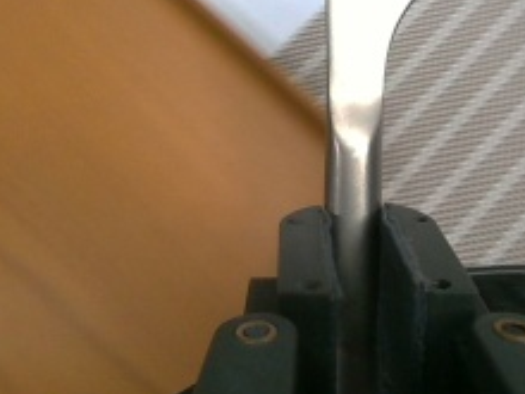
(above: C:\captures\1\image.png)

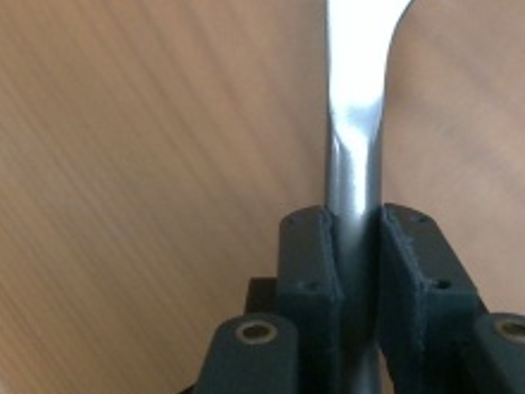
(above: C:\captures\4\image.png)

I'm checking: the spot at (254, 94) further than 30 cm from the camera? no
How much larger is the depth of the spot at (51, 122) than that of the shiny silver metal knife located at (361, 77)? approximately 6.6 cm
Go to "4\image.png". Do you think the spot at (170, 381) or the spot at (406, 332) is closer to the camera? the spot at (406, 332)
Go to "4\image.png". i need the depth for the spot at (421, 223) approximately 9.3 cm
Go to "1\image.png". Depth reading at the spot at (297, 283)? approximately 7.7 cm
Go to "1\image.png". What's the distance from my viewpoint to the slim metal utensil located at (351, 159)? approximately 10.0 cm
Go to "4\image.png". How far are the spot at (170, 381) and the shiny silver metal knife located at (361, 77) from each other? approximately 9.7 cm
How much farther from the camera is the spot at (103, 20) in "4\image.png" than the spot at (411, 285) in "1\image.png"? 8.2 cm
